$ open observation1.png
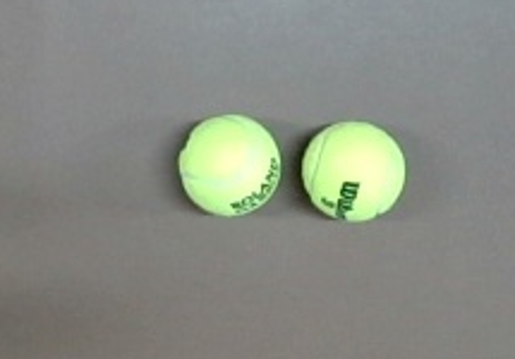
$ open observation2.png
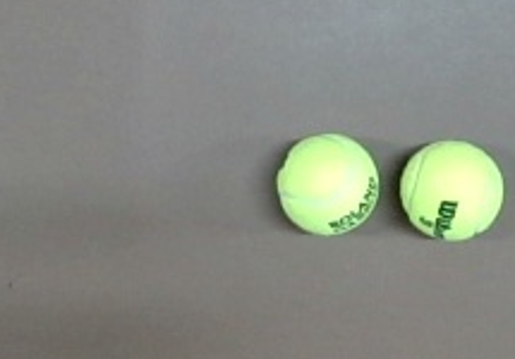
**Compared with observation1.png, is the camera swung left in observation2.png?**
yes

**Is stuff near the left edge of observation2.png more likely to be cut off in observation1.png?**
yes

